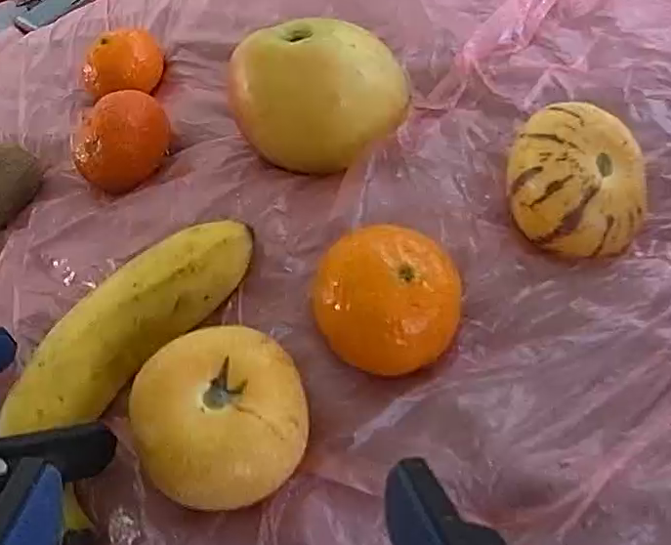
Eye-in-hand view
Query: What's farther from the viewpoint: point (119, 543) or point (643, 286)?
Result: point (643, 286)
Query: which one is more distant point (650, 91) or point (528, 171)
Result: point (650, 91)
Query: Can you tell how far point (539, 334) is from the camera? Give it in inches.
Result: 7.1
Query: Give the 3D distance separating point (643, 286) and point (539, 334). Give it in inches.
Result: 1.7
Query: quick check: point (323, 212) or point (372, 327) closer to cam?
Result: point (372, 327)
